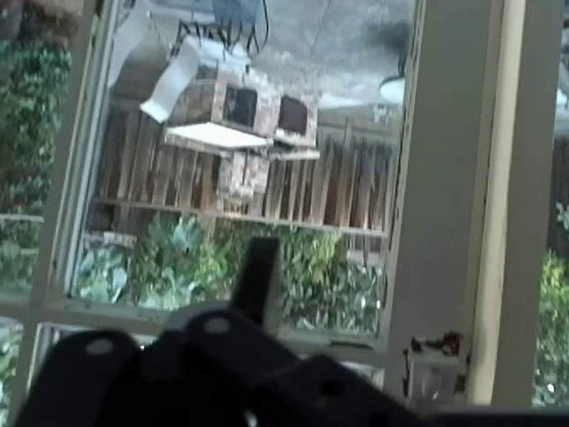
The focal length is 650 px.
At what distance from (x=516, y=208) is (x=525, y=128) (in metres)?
0.07

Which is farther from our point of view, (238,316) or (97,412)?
(238,316)

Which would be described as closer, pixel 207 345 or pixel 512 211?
pixel 207 345

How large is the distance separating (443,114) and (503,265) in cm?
14.8

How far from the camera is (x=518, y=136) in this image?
0.53 metres

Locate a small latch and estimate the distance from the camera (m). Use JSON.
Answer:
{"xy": [436, 373], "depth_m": 0.405}

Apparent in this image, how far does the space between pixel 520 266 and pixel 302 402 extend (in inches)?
18.58

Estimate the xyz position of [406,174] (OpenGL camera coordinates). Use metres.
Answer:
(0.083, 0.027, -0.437)

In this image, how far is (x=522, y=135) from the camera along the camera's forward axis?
1.734ft

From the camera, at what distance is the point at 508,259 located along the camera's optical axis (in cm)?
52.0

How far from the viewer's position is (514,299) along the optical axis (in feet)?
1.70

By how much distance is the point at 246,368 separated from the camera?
10.2 centimetres

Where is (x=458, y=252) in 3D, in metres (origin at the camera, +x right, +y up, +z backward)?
(0.116, -0.026, -0.429)

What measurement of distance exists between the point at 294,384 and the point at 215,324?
2.8 centimetres

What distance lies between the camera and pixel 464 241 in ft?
1.41

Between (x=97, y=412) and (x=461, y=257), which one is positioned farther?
(x=461, y=257)

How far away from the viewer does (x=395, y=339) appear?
42.7 cm

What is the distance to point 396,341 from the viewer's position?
16.81 inches

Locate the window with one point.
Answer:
(442,86)
